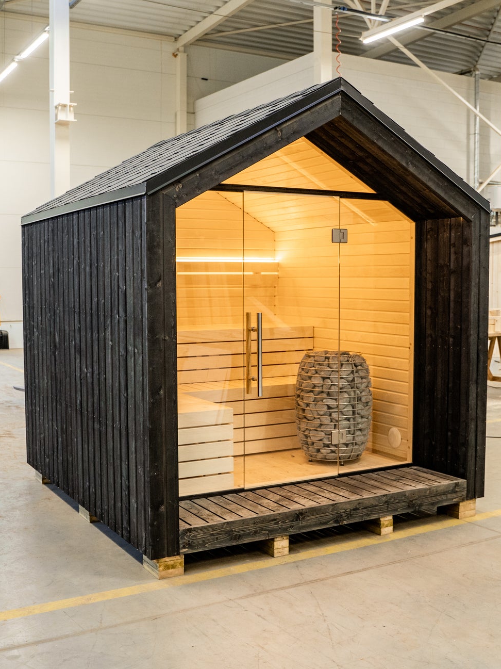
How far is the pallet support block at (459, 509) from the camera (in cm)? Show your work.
Opposite edges: (438, 511), (475, 502)
Physical size ≈ 31.4 cm
Size in the image = √((475 − 438)² + (511 − 502)²) = 38 px
Focal length ≈ 720 px
Distance from the camera = focal length × physical size ÷ size in the image = 720 × 31.4 ÷ 38 = 594.9 cm
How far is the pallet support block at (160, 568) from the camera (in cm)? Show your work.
Opposite edges: (142, 565), (183, 565)
Physical size ≈ 26.4 cm
Size in the image = 183 − 142 = 41 px
Distance from the camera = focal length × physical size ÷ size in the image = 720 × 26.4 ÷ 41 = 463.6 cm
